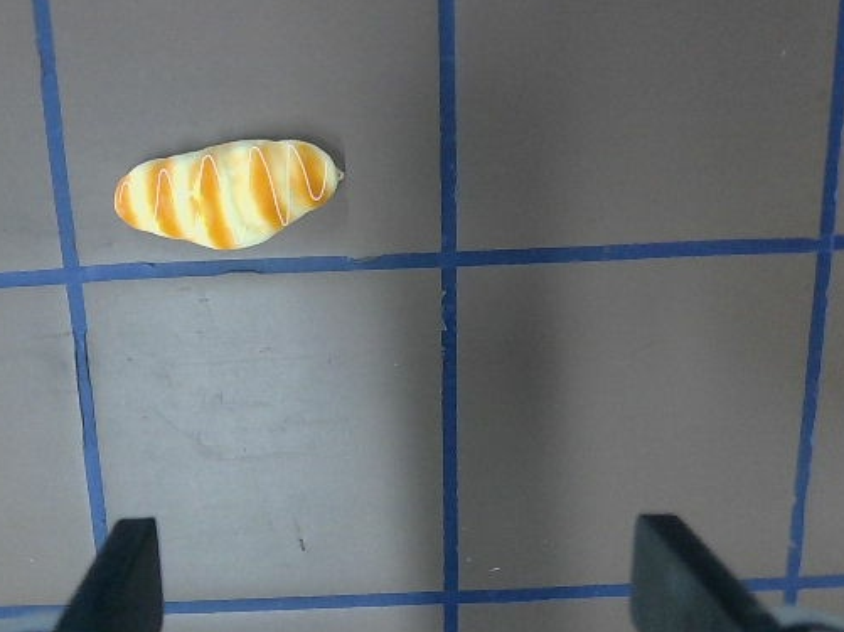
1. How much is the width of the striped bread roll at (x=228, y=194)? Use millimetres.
62mm.
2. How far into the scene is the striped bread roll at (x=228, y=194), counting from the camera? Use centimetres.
46.1cm.
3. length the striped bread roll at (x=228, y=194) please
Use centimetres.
13.8cm.
